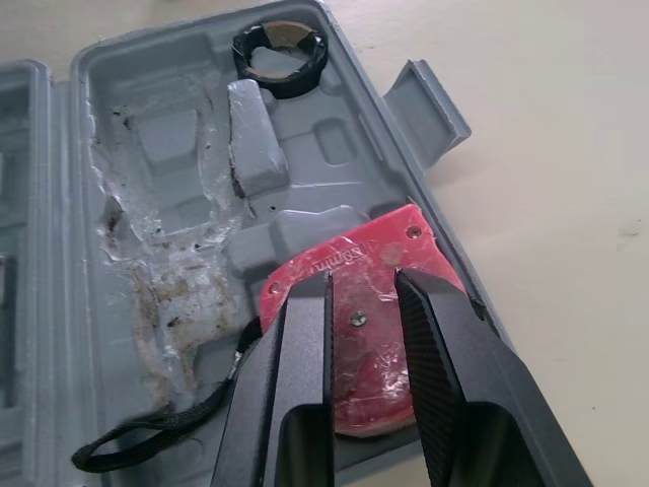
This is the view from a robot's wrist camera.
### How wide is the black tape roll, for grasping purposes? (Unit: mm) A rough figure will do. Digits only.
42

### Please tell me the depth of the black tape roll as seen from the camera. (Unit: mm) A rough figure will do. Digits only.
194

